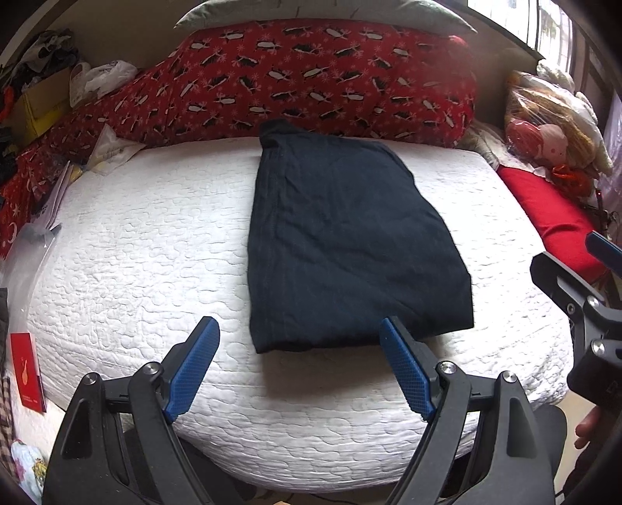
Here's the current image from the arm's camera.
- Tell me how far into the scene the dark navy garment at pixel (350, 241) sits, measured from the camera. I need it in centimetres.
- ~22.6 cm
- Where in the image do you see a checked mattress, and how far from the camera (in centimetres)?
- I don't see the checked mattress anywhere in the frame.
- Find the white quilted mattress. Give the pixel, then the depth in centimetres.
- (147, 248), 29.8 cm
